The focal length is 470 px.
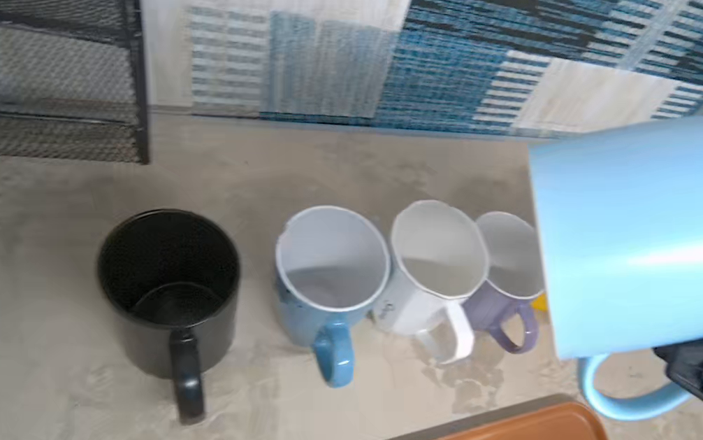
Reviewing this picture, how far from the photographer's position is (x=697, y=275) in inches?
5.18

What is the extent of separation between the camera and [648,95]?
66.1 cm

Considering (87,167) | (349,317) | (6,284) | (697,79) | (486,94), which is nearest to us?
(349,317)

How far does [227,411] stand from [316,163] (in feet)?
0.83

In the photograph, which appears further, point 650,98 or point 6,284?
point 650,98

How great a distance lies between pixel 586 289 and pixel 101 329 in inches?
14.35

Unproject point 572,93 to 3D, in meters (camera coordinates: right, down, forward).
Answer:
(0.310, -0.166, 0.631)

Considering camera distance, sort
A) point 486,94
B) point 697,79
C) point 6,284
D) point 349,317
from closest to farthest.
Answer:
point 349,317
point 6,284
point 486,94
point 697,79

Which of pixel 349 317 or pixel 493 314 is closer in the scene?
pixel 349 317

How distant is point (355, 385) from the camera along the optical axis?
0.40 m

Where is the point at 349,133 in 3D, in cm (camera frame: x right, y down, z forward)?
(0.3, -8.9, 56.2)

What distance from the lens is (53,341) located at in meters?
0.38

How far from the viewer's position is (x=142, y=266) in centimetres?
37.4

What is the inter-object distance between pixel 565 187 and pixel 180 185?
394mm

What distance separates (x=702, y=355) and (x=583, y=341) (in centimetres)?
6.4

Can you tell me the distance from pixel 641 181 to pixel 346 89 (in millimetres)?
449

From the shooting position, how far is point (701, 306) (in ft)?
0.44

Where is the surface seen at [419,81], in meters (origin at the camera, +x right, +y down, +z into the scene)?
(0.085, -0.150, 0.570)

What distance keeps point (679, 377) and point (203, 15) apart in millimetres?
456

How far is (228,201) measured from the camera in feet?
1.56

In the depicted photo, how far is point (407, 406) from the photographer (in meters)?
0.40

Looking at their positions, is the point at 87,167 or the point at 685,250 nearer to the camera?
the point at 685,250

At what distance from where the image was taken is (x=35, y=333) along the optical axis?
380 millimetres
